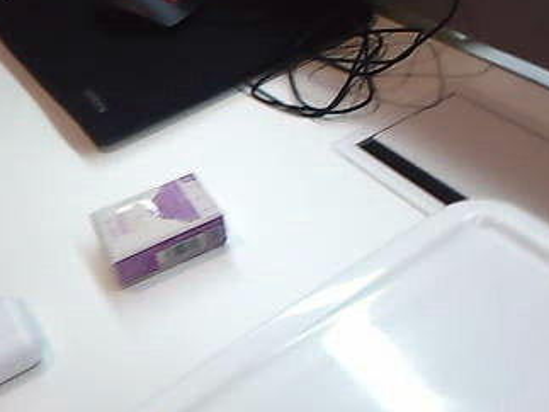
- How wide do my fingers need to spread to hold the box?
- That'd be about 75 mm.
